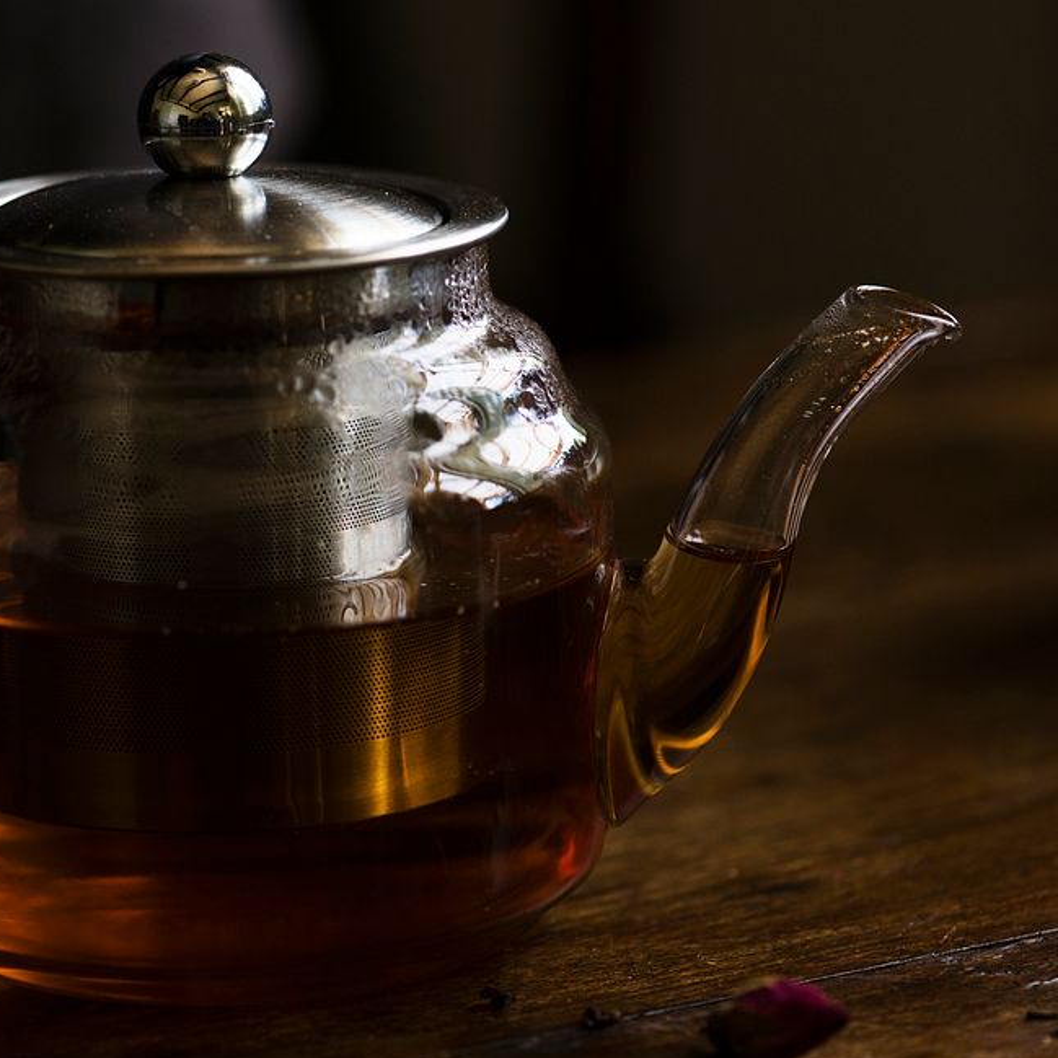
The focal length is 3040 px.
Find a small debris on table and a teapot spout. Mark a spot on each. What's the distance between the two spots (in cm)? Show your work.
Small debris on table: at (775, 1024), depth ≈ 40.8 cm
Teapot spout: at (739, 545), depth ≈ 43.1 cm
Difference in the image plane ≈ 6.4 cm
Depth difference = 43.1 − 40.8 = 2.3 cm
Total distance = √(difference in the image plane² + depth difference²) = √(6.4² + 2.3²) = 6.8 cm
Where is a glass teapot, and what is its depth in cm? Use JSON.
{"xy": [242, 573], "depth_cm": 40.1}
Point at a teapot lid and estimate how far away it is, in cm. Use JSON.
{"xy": [206, 199], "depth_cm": 41.0}
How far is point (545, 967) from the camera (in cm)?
43.9
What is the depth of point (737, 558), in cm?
43.0
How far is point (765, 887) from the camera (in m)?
0.467
